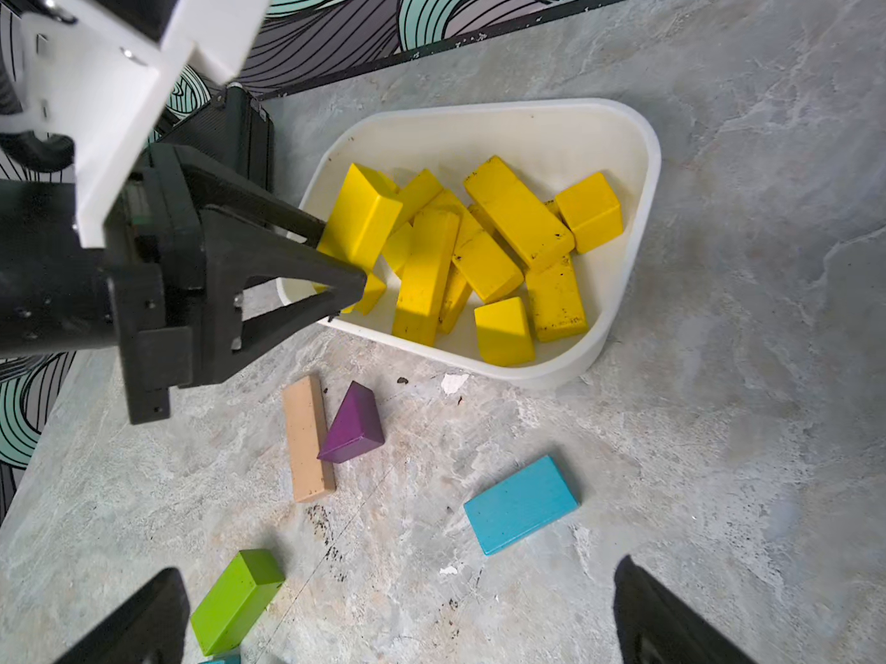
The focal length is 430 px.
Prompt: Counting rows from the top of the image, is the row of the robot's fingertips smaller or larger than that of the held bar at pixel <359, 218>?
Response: larger

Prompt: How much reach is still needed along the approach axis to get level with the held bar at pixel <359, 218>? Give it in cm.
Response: 13.4 cm

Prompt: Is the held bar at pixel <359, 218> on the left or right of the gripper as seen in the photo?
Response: left

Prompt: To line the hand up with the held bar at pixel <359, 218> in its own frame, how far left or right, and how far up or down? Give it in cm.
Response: left 1.5 cm and up 5.0 cm

